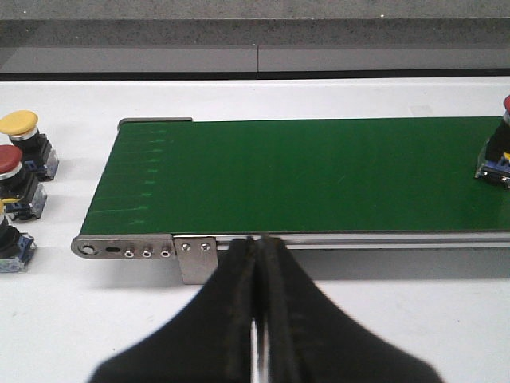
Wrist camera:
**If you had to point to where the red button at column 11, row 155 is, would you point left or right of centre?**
Left

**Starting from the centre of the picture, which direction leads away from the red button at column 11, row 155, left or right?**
Right

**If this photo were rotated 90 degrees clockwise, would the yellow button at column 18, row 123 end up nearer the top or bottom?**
Top

